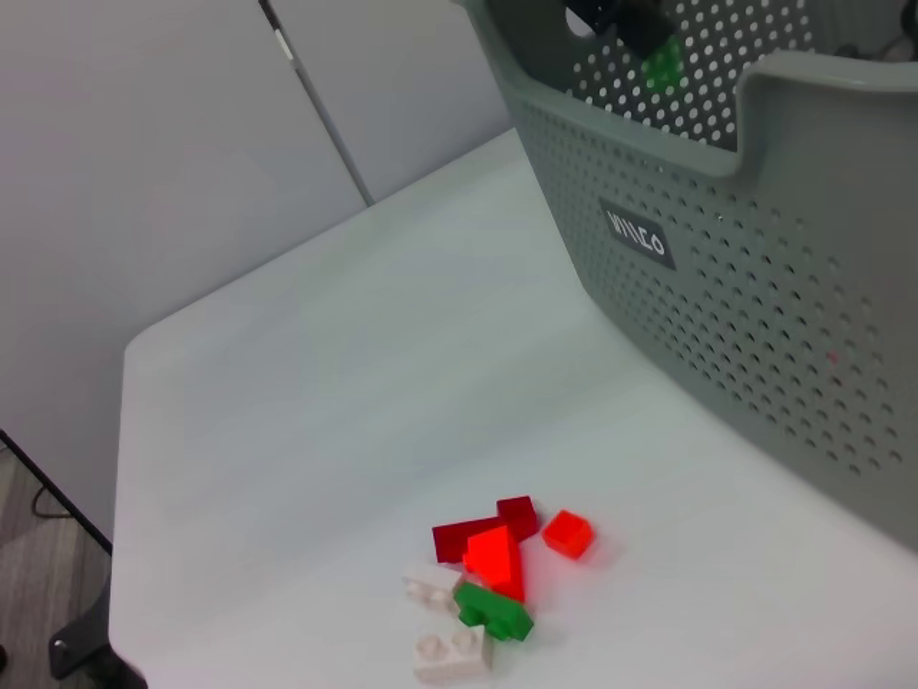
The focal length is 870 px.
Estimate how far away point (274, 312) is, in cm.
69.3
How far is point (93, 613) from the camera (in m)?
1.55
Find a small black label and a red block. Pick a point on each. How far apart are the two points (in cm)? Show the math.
Small black label: pixel (639, 233), depth ≈ 35.0 cm
Red block: pixel (492, 556), depth ≈ 37.5 cm
Gap in the image plane ≈ 14.8 cm
Depth gap = 37.5 − 35.0 = 2.5 cm
Straight-line distance = √(gap in the image plane² + depth gap²) = √(14.8² + 2.5²) = 15.0 cm
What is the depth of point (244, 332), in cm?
68.7
